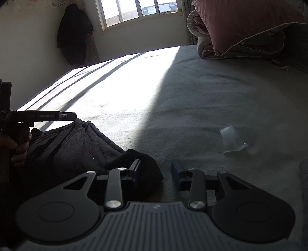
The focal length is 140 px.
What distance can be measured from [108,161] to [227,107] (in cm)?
21.2

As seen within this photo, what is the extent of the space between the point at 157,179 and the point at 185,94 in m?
0.222

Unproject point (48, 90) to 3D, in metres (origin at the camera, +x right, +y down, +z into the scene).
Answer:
(-0.935, -0.329, 0.957)

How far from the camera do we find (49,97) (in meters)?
0.700

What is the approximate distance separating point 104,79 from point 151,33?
1839 mm

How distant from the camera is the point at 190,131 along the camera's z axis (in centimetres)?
20.5

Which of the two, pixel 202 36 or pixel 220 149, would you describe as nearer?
pixel 220 149

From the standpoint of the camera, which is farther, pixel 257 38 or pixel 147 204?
pixel 257 38

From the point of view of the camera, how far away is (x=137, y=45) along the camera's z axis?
207.8 centimetres

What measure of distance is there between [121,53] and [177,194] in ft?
8.417

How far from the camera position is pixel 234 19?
1.034 ft

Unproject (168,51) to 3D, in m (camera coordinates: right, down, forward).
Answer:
(0.089, -0.556, 0.932)

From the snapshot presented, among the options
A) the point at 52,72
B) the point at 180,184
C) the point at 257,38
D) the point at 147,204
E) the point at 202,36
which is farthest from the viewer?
the point at 52,72

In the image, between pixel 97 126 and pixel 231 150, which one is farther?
pixel 97 126

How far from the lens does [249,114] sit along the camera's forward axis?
0.662ft

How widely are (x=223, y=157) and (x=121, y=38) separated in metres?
2.533

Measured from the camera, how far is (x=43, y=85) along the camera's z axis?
1.583 m

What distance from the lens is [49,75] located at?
1.656m

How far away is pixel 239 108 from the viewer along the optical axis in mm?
220

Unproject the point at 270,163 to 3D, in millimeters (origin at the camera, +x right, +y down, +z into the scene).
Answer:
(139, 42, 130)

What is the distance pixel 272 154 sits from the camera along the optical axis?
0.137m

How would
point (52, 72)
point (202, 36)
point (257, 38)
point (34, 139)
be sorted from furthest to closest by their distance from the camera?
1. point (52, 72)
2. point (202, 36)
3. point (257, 38)
4. point (34, 139)

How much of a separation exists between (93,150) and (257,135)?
23.6 cm
